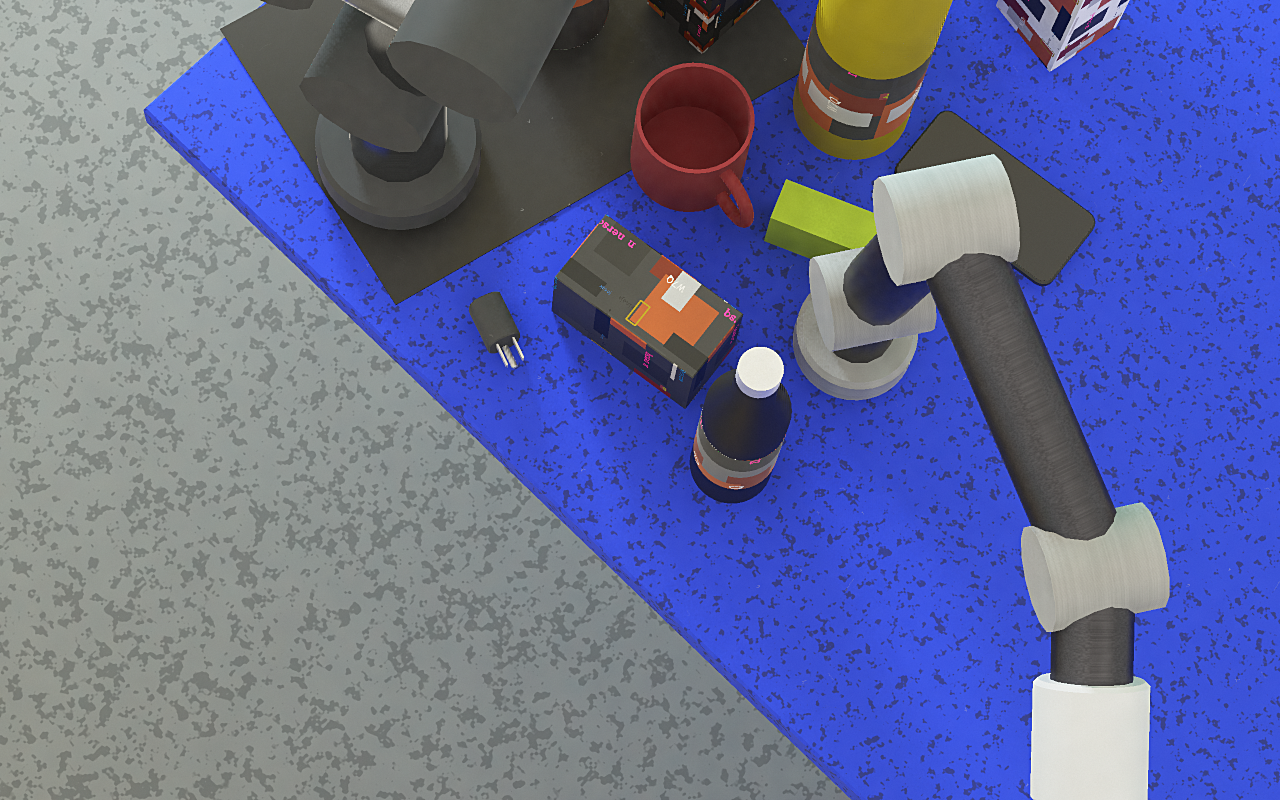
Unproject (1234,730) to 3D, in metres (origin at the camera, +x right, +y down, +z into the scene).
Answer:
(0.423, 0.235, 2.179)

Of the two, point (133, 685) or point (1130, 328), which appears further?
point (133, 685)

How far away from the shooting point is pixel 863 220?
2221mm

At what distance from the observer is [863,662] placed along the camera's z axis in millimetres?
2178

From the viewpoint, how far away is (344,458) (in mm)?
2895

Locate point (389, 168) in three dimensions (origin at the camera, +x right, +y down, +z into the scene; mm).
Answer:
(-180, -166, 2198)

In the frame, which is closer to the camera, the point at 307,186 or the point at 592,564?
the point at 307,186

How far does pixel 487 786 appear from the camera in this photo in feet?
9.230

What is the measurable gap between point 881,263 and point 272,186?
522 millimetres

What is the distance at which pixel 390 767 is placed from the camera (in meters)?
2.813

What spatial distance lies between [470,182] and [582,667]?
0.736 m

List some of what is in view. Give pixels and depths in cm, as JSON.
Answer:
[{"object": "bottle", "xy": [741, 428], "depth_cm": 205.4}, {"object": "mug", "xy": [694, 141], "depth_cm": 227.9}]

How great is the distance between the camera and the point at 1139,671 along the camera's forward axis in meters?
2.188

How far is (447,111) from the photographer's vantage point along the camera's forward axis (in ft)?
7.355

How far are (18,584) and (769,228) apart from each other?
951 mm

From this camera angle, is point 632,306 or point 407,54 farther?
point 632,306

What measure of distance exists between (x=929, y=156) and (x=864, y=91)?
5.52 inches

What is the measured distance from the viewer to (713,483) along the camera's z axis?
2.170 meters
